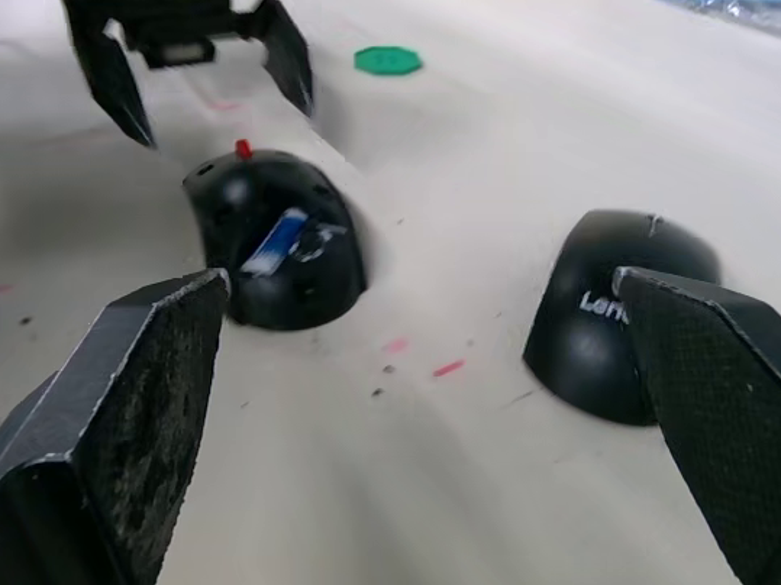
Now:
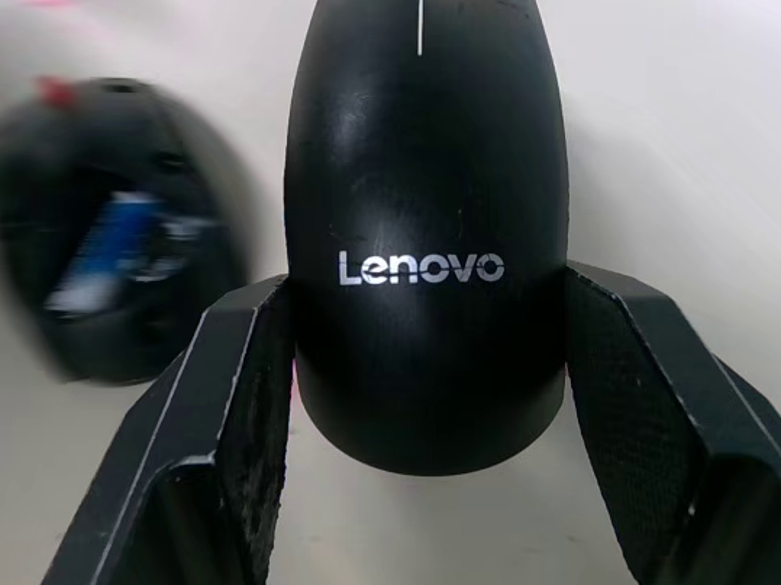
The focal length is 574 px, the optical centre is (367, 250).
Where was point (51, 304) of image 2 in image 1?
[245, 268]
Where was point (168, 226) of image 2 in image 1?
[319, 229]
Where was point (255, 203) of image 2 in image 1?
[368, 236]
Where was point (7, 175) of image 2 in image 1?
[214, 193]
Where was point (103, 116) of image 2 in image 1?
[277, 165]
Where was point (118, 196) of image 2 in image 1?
[288, 208]
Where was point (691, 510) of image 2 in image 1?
on the gripper
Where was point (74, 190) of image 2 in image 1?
[260, 203]
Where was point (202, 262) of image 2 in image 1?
[339, 254]
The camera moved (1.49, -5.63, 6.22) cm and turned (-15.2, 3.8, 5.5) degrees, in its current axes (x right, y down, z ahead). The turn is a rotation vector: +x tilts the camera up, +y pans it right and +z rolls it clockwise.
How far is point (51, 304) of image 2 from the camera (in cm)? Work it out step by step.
Match in image 1: (245, 268)
Lens distortion: small
Corrected for the turn = (245, 268) rotated by (15.2, -3.8, -5.5) degrees = (196, 127)
Parallax in y = 127 − 304 = -177 px
Pixels from centre = 127 − 250 = -123 px
Depth = (focal length × move down − pixels from centre × move ahead) ÷ parallax = (574 × (-5.63) − (-123) × 6.22) ÷ (-177) = (-3231.62 − (-765.06)) ÷ (-177) = -2466.56 ÷ (-177) = 13.9 cm
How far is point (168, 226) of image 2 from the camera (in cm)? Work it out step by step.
Match in image 1: (319, 229)
Lens distortion: small
Corrected for the turn = (319, 229) rotated by (15.2, -3.8, -5.5) degrees = (268, 78)
Parallax in y = 78 − 226 = -148 px
Pixels from centre = 78 − 250 = -172 px
Depth = (focal length × move down − pixels from centre × move ahead) ÷ parallax = (574 × (-5.63) − (-172) × 6.22) ÷ (-148) = (-3231.62 − (-1069.84)) ÷ (-148) = -2161.78 ÷ (-148) = 14.6 cm
